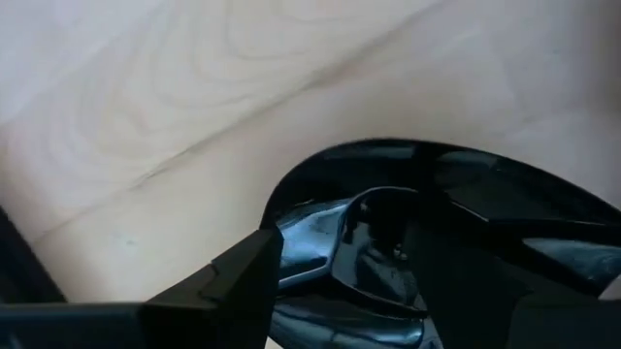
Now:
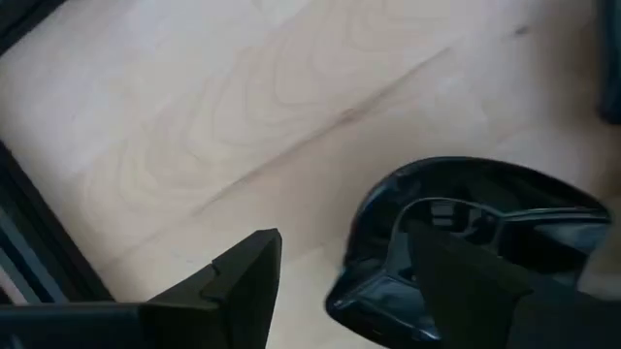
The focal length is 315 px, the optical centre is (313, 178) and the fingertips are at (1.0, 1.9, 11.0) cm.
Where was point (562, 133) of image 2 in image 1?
[604, 120]
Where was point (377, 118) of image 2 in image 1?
[361, 81]
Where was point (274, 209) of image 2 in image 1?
[228, 187]
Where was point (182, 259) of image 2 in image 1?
[122, 237]
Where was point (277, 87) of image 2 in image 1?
[233, 35]
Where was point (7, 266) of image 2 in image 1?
out of view
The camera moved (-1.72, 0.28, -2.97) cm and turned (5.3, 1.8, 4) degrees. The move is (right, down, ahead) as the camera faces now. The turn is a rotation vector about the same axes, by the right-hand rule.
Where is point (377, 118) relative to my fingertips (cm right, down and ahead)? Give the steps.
Match in image 1: (361, 81)
Lens distortion: small
Without the rotation = (361, 81) rotated by (-5.3, -1.8, -4) degrees = (344, 110)
Disparity in x = 344 − 377 = -33 px
Pixels from centre = 344 − 313 = 31 px
Depth = (focal length × move right − pixels from centre × move ahead) / disparity = (315 × (-1.72) − 31 × (-2.97)) / (-33) = (-541.8 − (-92.07)) / (-33) = -449.73 / (-33) = 13.6 cm
Right of the camera = (x − centre x) × depth / focal length = (377 − 313) × 13.6 / 315 = 2.8 cm
Down from the camera = (y − centre y) × depth / focal length = (118 − 178) × 13.6 / 315 = -2.6 cm
From the fingertips = (right, down, depth) − fingertips = (2.8, -2.6, 13.6) − (1.0, 1.9, 11.0) = (1.8, -4.5, 2.6) cm
Between the fingers? no
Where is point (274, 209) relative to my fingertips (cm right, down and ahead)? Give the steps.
Match in image 1: (228, 187)
Lens distortion: small
Without the rotation = (228, 187) rotated by (-5.3, -1.8, -4) degrees = (218, 223)
Disparity in x = 218 − 274 = -56 px
Pixels from centre = 218 − 313 = -95 px
Depth = (focal length × move right − pixels from centre × move ahead) / disparity = (315 × (-1.72) − (-95) × (-2.97)) / (-56) = (-541.8 − 282.15) / (-56) = -823.95 / (-56) = 14.7 cm
Right of the camera = (x − centre x) × depth / focal length = (274 − 313) × 14.7 / 315 = -1.8 cm
Down from the camera = (y − centre y) × depth / focal length = (209 − 178) × 14.7 / 315 = 1.4 cm
From the fingertips = (right, down, depth) − fingertips = (-1.8, 1.4, 14.7) − (1.0, 1.9, 11.0) = (-2.8, -0.5, 3.7) cm
Between the fingers? no
